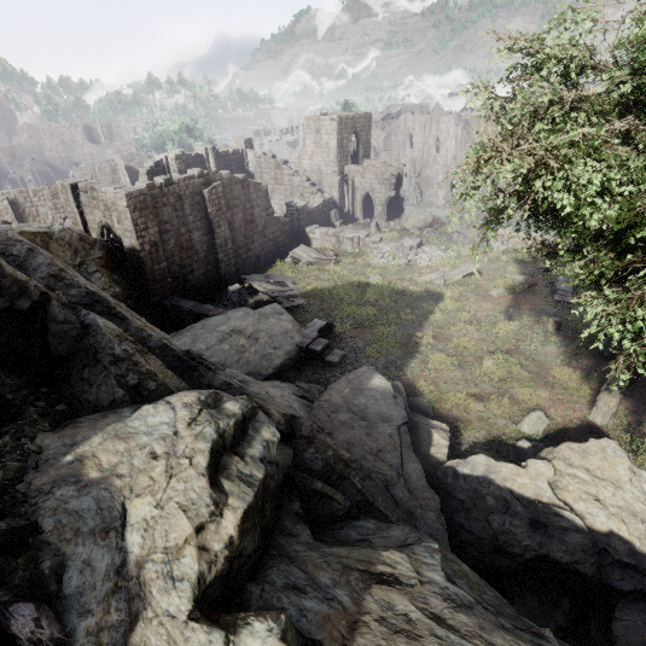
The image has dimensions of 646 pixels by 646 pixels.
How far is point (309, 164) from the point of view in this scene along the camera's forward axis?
40.0 meters

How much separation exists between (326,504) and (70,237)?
54.2 feet

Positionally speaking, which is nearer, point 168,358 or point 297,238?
point 168,358

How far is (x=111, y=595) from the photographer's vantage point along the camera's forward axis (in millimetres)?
3684

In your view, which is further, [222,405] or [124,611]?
[222,405]

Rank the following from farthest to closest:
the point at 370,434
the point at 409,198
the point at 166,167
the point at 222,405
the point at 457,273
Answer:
1. the point at 409,198
2. the point at 166,167
3. the point at 457,273
4. the point at 370,434
5. the point at 222,405

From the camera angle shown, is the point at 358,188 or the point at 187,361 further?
the point at 358,188

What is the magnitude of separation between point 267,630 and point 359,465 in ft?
15.5

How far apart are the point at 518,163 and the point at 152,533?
727 centimetres

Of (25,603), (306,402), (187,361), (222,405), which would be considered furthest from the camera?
(306,402)

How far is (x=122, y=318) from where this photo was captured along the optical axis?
9.70 metres

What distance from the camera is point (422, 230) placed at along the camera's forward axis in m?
33.3

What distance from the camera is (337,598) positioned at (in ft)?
14.2

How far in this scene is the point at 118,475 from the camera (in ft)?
15.8

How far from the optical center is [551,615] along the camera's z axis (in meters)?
8.08

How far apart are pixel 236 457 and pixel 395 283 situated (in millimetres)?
18776

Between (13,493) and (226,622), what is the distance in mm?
2998

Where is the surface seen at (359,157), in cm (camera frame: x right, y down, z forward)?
(385, -1754, 4021)

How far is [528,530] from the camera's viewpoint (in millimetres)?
8162

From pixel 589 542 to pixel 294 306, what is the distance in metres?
16.6

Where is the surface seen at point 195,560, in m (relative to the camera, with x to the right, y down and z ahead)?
(-1.26, 2.35, 3.93)

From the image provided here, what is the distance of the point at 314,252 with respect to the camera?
2917cm

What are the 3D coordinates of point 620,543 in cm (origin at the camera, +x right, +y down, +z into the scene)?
(595, 440, 780)
